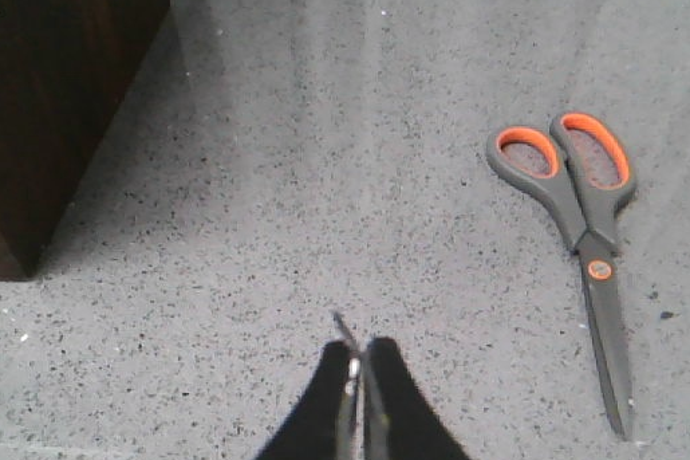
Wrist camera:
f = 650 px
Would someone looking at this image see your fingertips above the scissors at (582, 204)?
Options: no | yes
no
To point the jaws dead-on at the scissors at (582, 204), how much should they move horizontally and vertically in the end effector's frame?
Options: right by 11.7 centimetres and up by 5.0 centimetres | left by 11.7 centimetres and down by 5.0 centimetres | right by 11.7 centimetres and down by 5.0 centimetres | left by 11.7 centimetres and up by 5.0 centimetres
right by 11.7 centimetres and down by 5.0 centimetres
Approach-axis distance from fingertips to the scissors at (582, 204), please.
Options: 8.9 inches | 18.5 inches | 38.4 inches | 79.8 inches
8.9 inches
